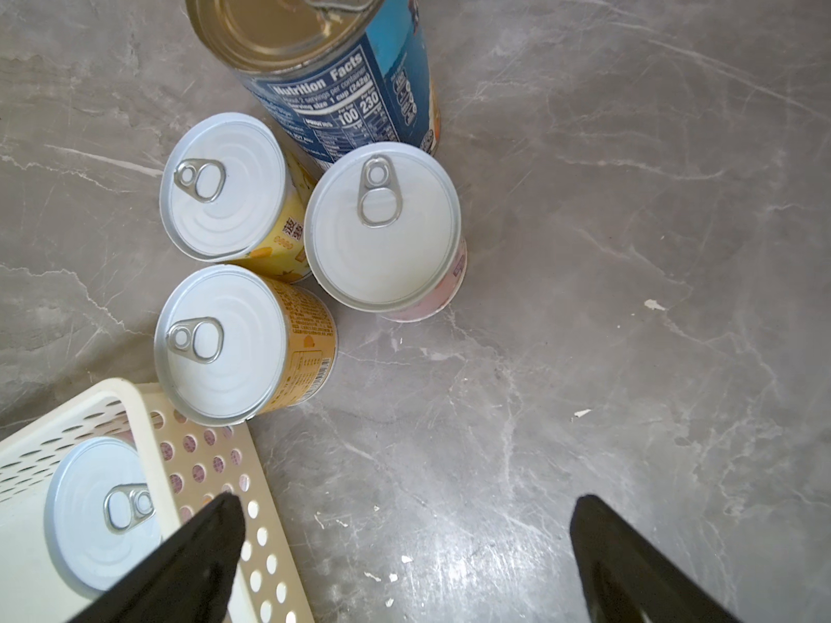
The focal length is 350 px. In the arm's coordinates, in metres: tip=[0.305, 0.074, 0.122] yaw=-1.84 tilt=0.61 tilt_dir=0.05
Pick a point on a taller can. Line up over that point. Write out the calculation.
Taller can: pixel (339, 70)
Going straight down, the gripper lands at: (443, 428)
Offset right in the image ≈ -0.026 m
Offset up in the image ≈ 0.137 m
Image right, in the arm's axes = (cos(yaw), sin(yaw)) = (cos(-1.84), sin(-1.84)) = (-0.266, -0.964)
Image up, in the arm's axes = (-sin(yaw), cos(yaw)) = (0.964, -0.266)
Move = offset right × image right + offset up × image up = -0.026 × (-0.266, -0.964) + 0.137 × (0.964, -0.266) = (0.139, -0.011) m
Goal = tip + move = (0.305, 0.074) + (0.139, -0.011) = (0.444, 0.063) m
Length of the move = √(0.139² + (-0.011)²) = 0.139 m
Lined up before the move (within 0.02 m)? 0.139 ≥ 0.02, so no
